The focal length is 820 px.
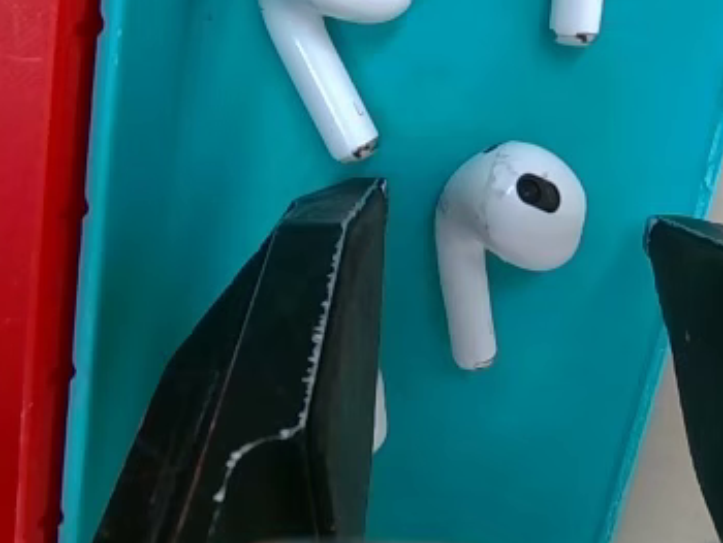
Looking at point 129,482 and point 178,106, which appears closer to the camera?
point 129,482

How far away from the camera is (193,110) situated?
95mm

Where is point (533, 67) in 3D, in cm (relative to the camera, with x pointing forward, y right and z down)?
(10.0, 2.2, -2.6)

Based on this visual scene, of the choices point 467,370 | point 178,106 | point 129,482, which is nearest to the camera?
point 129,482

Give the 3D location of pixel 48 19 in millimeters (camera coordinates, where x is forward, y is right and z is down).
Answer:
(96, -36, -30)

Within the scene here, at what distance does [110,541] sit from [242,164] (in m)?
0.05

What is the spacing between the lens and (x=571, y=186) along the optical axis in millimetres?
96

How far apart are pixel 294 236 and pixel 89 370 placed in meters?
0.02

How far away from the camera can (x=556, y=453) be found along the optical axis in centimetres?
11.8

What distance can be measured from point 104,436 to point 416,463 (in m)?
0.05

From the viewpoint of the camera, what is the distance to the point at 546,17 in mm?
98

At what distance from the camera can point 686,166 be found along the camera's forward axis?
104mm

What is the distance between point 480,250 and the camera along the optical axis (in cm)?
10.2

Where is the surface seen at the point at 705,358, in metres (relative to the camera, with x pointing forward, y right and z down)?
(0.087, 0.038, 0.010)

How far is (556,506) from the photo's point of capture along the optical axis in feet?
0.40

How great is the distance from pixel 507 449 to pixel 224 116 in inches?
2.40

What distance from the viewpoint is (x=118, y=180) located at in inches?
2.97

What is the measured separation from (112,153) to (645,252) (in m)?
0.07

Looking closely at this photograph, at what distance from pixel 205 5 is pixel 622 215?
0.06 m

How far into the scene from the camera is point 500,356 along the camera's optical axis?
0.370 feet

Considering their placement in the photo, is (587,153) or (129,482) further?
(587,153)

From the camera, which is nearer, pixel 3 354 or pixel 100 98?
pixel 100 98

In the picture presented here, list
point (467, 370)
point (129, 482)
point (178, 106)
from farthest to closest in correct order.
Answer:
point (467, 370), point (178, 106), point (129, 482)
